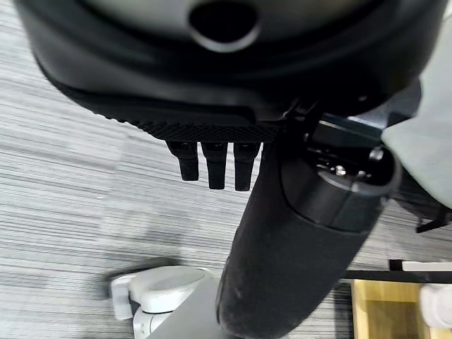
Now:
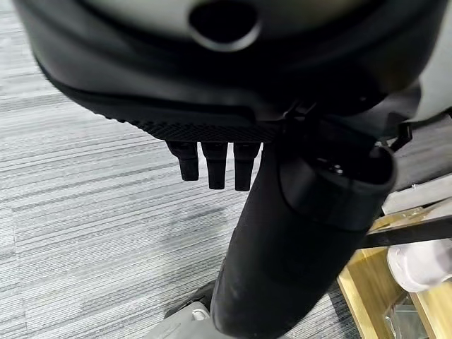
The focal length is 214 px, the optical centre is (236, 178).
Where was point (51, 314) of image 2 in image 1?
[106, 222]
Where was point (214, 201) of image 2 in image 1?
hidden
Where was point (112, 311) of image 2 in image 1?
[154, 243]
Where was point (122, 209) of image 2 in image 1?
hidden
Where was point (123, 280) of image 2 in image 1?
[172, 222]
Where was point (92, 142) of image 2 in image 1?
hidden
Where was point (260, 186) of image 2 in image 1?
on the gripper
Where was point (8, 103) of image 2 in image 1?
hidden
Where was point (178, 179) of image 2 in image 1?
hidden
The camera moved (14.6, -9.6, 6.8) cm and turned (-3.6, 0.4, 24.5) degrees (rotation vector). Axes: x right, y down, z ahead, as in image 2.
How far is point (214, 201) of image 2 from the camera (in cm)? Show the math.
Same point in image 1: hidden, so can't triangulate
Depth ≈ 58.4 cm
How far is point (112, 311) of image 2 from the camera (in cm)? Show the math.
Same point in image 1: (154, 243)
Lens distortion: small
Corrected for the turn = (154, 243) rotated by (3.6, -0.4, -24.5) degrees = (185, 257)
Disparity in x = 185 - 112 = 73 px
Pixels from centre = 185 - 236 = -51 px
Depth = (focal length · move right - pixels from centre · move ahead) / disparity = (214 · 14.6 - (-51) · 6.8) / 73 = (3124.4 - (-346.8)) / 73 = 3471.2 / 73 = 47.6 cm
